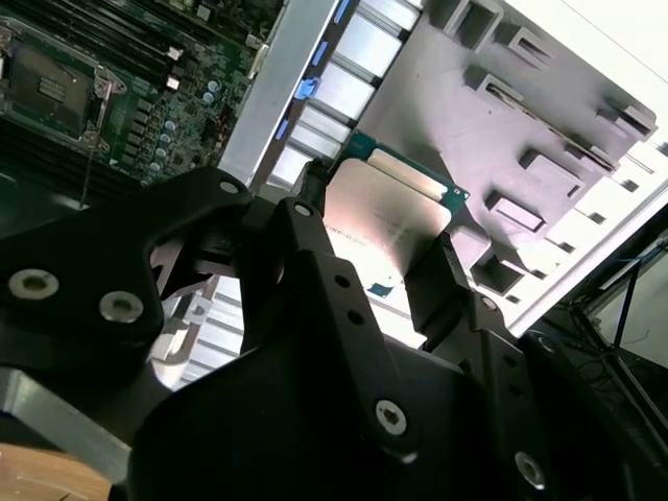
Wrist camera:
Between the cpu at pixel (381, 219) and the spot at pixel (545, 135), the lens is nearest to the cpu at pixel (381, 219).
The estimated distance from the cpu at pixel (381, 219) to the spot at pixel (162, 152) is 25.9 centimeters.
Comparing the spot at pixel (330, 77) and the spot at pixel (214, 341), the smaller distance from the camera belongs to the spot at pixel (330, 77).
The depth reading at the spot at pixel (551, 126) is 33.1 centimeters.
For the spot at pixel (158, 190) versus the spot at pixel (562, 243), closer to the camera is the spot at pixel (158, 190).
